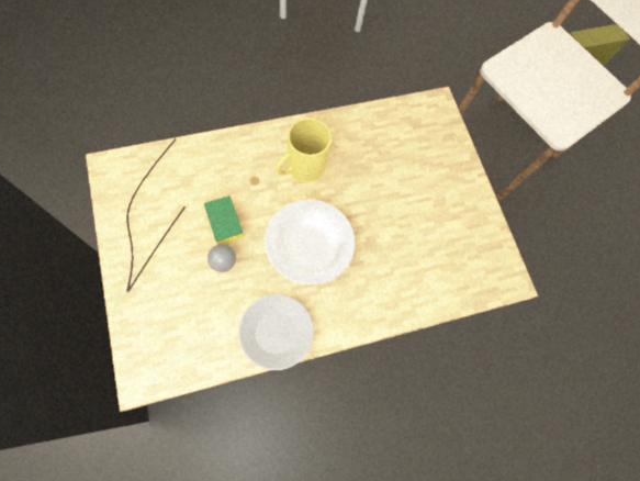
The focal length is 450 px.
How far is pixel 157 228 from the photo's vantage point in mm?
920

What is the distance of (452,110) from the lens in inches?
42.57

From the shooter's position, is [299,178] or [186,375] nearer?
[186,375]

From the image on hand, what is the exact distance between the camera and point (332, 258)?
0.924 meters

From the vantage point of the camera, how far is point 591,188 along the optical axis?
6.863 ft

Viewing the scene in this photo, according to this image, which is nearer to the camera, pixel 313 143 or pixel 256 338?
pixel 256 338

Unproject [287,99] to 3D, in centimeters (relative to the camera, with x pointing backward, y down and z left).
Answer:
(-210.7, -66.1, 15.6)

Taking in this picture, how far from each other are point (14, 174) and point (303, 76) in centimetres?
133.4

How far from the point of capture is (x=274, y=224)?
91.2 centimetres

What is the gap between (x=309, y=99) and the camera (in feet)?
6.948

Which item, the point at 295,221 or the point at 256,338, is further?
the point at 295,221

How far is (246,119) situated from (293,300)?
1.387 meters

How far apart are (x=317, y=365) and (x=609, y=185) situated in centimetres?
159.5

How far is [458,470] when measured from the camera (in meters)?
1.642

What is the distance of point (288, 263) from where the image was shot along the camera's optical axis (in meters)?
0.911

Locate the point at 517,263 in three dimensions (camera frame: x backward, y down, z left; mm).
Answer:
(-965, 48, -423)

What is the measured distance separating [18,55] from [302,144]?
6.023ft
